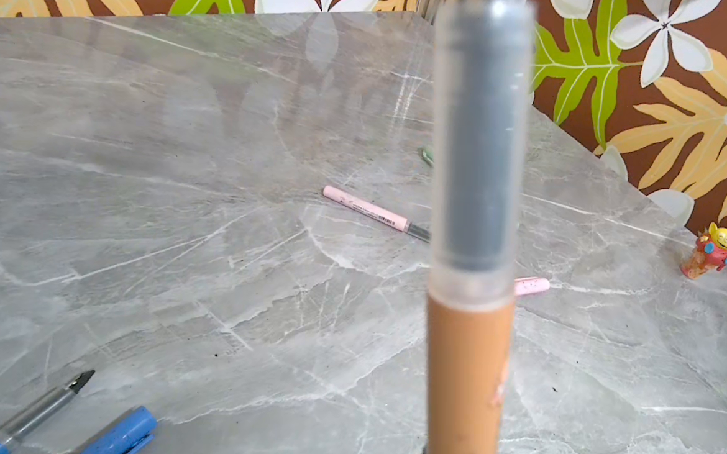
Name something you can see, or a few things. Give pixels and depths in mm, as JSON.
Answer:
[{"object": "brown pen", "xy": [463, 379], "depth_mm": 54}]

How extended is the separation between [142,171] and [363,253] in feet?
0.60

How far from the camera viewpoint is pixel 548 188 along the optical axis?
1.647ft

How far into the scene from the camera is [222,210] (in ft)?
1.21

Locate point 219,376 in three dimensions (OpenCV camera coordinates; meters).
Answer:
(-0.085, 0.087, 0.277)

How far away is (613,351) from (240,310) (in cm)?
31.8

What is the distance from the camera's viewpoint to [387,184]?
435 millimetres

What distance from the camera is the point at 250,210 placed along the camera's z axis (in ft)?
1.23

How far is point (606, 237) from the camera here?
1.509 feet

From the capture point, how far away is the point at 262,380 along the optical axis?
27.9cm

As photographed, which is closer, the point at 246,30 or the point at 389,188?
the point at 389,188

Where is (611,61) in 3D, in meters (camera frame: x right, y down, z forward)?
(0.377, -0.237, 0.589)

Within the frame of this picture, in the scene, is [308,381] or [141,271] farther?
[141,271]

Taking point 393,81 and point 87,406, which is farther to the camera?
point 393,81

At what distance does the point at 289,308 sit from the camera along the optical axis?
1.042ft

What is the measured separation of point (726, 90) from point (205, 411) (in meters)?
0.67

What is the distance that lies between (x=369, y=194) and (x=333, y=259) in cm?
9.0

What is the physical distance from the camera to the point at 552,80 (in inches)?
26.37
